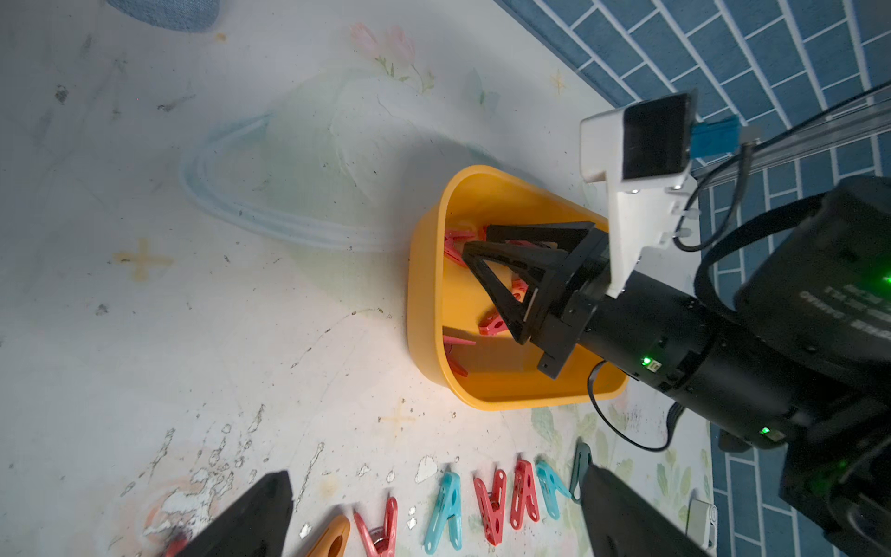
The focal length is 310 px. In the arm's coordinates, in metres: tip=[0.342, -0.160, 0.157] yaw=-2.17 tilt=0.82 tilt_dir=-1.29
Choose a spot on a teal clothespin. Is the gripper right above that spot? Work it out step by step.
Teal clothespin: at (447, 513)
Spot straight below the gripper: (317, 397)
Offset right in the image ≈ 0.101 m
Offset up in the image ≈ -0.092 m
Image right, in the arm's axes = (cos(yaw), sin(yaw)) = (cos(-2.17), sin(-2.17)) = (-0.564, -0.826)
Image up, in the arm's axes = (-sin(yaw), cos(yaw)) = (0.826, -0.564)
Move = offset right × image right + offset up × image up = 0.101 × (-0.564, -0.826) + (-0.092) × (0.826, -0.564) = (-0.133, -0.032) m
Target = tip + move = (0.342, -0.160) + (-0.133, -0.032) = (0.209, -0.192) m
Distance to move = √((-0.133)² + (-0.032)²) = 0.137 m
Lined up (within 0.02 m)? 0.137 ≥ 0.02, so no
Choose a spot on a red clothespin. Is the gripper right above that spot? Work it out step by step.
Red clothespin: at (378, 540)
Spot straight below the gripper: (317, 397)
Offset right in the image ≈ 0.046 m
Offset up in the image ≈ -0.097 m
Image right, in the arm's axes = (cos(yaw), sin(yaw)) = (cos(-2.17), sin(-2.17)) = (-0.564, -0.826)
Image up, in the arm's axes = (-sin(yaw), cos(yaw)) = (0.826, -0.564)
Move = offset right × image right + offset up × image up = 0.046 × (-0.564, -0.826) + (-0.097) × (0.826, -0.564) = (-0.106, 0.017) m
Target = tip + move = (0.342, -0.160) + (-0.106, 0.017) = (0.236, -0.143) m
Distance to move = √((-0.106)² + 0.017²) = 0.107 m
Lined up (within 0.02 m)? 0.107 ≥ 0.02, so no
